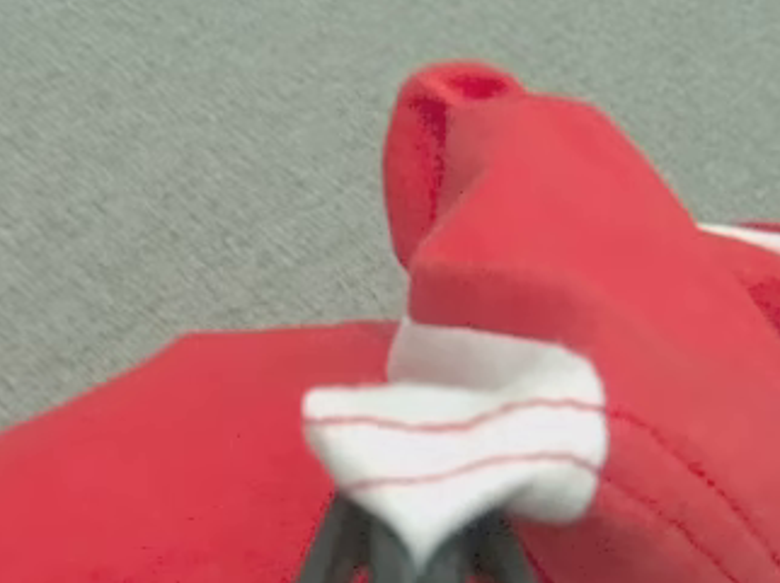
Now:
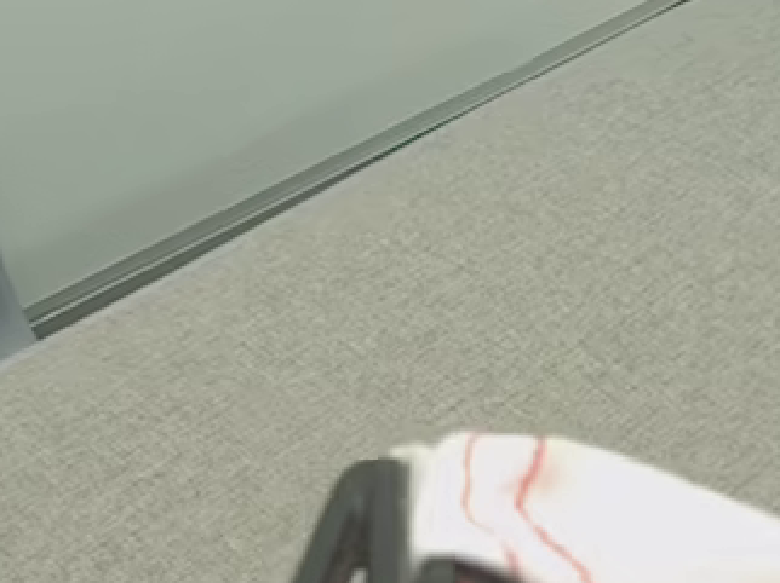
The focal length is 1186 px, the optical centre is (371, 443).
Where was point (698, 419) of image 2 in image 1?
[334, 26]
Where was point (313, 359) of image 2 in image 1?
out of view
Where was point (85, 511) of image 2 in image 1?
out of view
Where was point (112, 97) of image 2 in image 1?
out of view
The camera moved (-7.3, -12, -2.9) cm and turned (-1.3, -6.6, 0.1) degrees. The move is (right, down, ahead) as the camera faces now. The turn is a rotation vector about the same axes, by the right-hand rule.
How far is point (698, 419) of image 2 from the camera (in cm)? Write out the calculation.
Same point in image 1: (334, 26)
Lens distortion: small
Corrected for the turn = (334, 26) rotated by (1.3, 6.6, -0.1) degrees = (470, -6)
Shift in y = -6 - 419 = -425 px
Pixels from centre = -6 - 443 = -449 px
Depth = (focal length × move down - pixels from centre × move ahead) / shift = (1186 × (-12) - (-449) × (-2.9)) / (-425) = (-14232 - 1302.1) / (-425) = -15534.1 / (-425) = 36.6 cm
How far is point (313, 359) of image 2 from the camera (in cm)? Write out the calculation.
Same point in image 1: out of view, so can't triangulate
Depth ≈ 37.5 cm
